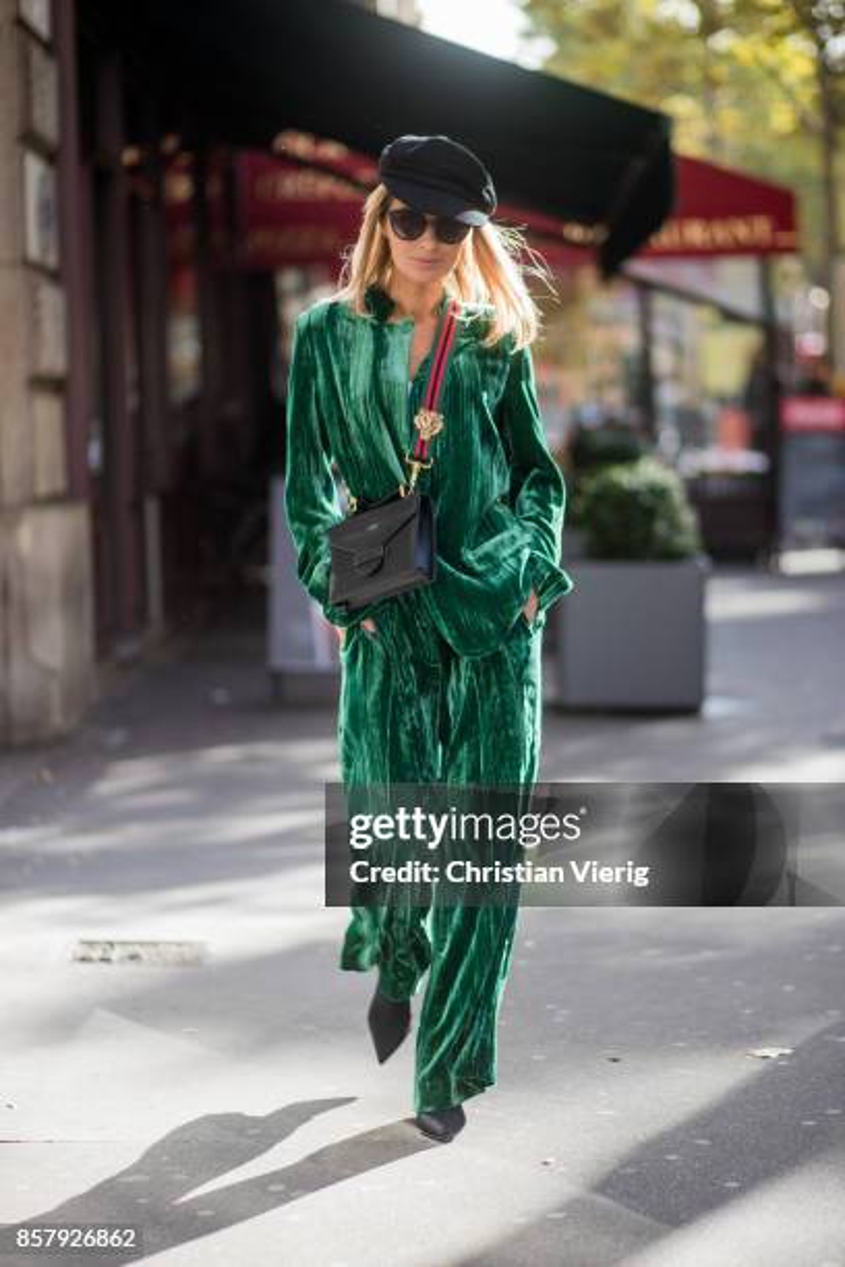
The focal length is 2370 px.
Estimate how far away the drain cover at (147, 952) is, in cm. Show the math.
Opposite edges: (72, 952), (206, 953)
Real span ≈ 34.9 cm
Span in pixels = √((206 - 72)² + (953 - 952)²) = 134 px
Distance = focal length × real span / span in pixels = 2370 × 34.9 / 134 = 617.3 cm
